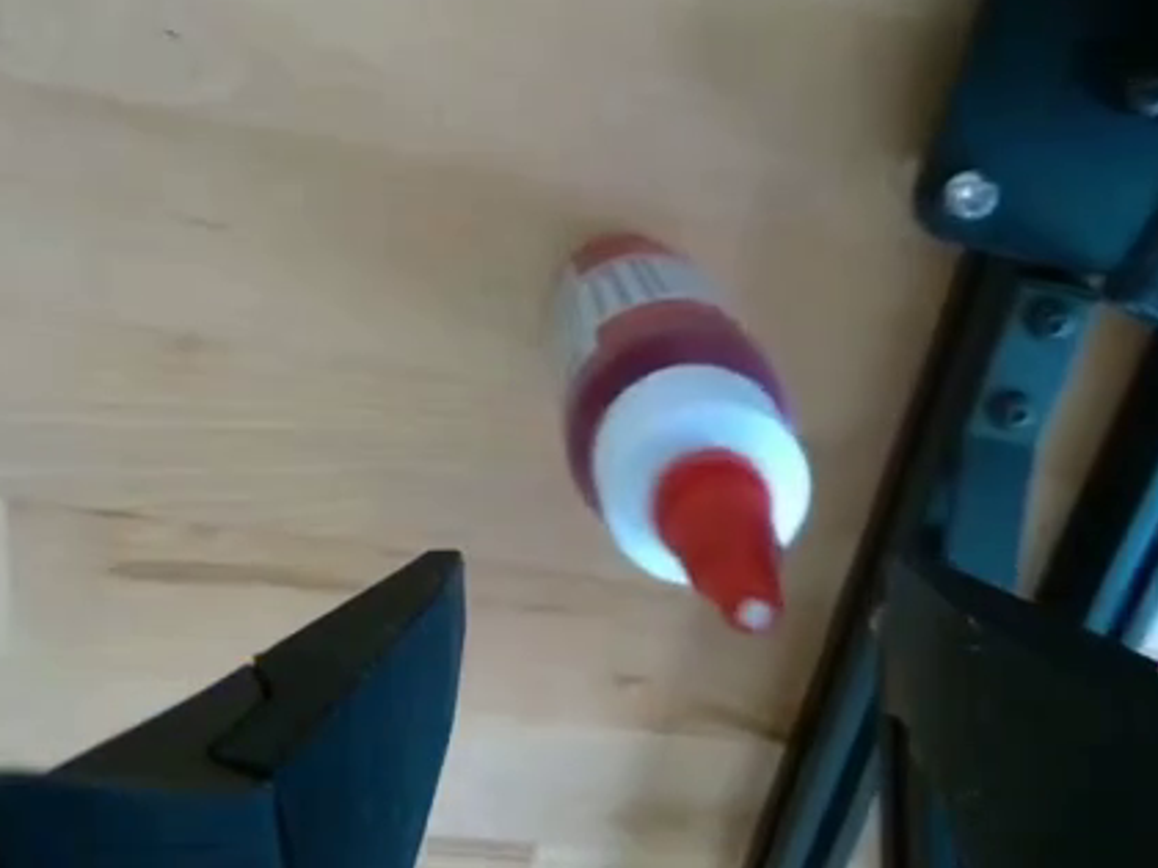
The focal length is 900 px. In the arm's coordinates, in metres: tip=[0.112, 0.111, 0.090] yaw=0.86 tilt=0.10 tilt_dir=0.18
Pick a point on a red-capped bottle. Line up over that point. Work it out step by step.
Red-capped bottle: pixel (671, 447)
Spot straight below the gripper: (678, 563)
Error right in the image ≈ -0.001 m
Error up in the image ≈ 0.015 m
Image right, in the arm's axes = (cos(yaw), sin(yaw)) = (cos(0.86), sin(0.86)) = (0.652, 0.758)
Image up, in the arm's axes = (-sin(yaw), cos(yaw)) = (-0.758, 0.652)
Move = error right × image right + error up × image up = -0.001 × (0.652, 0.758) + 0.015 × (-0.758, 0.652) = (-0.012, 0.009) m
Goal = tip + move = (0.112, 0.111) + (-0.012, 0.009) = (0.100, 0.120) m
Distance to move = √((-0.012)² + 0.009²) = 0.015 m
Already lined up (within 0.02 m)? 0.015 < 0.02, so yes
